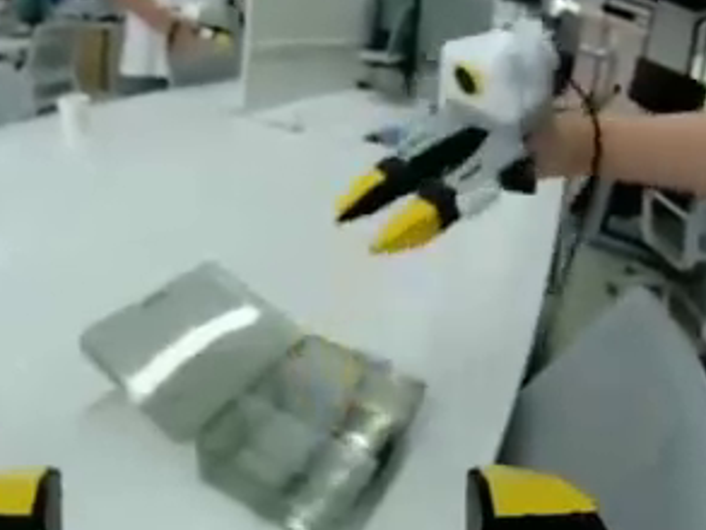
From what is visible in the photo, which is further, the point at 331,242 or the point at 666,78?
the point at 666,78

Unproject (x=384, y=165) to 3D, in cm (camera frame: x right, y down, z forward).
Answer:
(2.4, -7.3, 37.2)

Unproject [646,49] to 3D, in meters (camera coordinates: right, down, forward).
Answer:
(3.600, -2.441, 4.956)

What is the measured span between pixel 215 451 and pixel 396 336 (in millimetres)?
274

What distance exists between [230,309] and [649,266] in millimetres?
2960

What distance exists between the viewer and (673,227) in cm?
212.6

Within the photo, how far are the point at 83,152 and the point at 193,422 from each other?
77.1 cm

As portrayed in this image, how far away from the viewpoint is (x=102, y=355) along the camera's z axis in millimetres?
345

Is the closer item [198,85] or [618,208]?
[198,85]

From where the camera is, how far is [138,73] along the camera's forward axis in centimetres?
156.3

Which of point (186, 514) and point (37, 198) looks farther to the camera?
point (37, 198)

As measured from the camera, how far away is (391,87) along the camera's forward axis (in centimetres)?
204.8

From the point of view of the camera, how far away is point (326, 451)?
0.340m

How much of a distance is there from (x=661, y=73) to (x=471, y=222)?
3119mm

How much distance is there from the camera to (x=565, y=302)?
2250 millimetres

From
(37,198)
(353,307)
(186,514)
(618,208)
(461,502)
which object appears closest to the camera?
(186,514)

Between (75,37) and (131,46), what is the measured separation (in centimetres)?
155.8

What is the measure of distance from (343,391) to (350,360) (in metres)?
0.038

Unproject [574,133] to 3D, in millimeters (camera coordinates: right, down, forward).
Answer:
(185, -104, 384)

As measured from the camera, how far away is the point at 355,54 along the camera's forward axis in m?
1.784

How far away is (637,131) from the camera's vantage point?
37.4 cm

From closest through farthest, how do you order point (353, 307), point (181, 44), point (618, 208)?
point (353, 307), point (181, 44), point (618, 208)

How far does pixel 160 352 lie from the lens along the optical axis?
1.234ft
